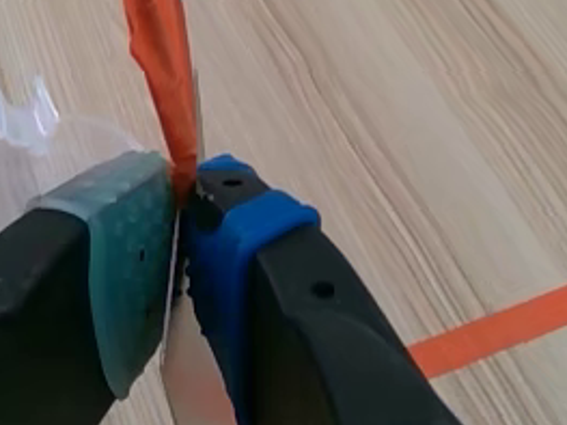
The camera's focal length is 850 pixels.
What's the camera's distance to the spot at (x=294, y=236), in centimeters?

10.3 centimeters

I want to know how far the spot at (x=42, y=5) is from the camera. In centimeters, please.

55.9 centimeters

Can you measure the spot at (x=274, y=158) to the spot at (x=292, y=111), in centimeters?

3.8 centimeters

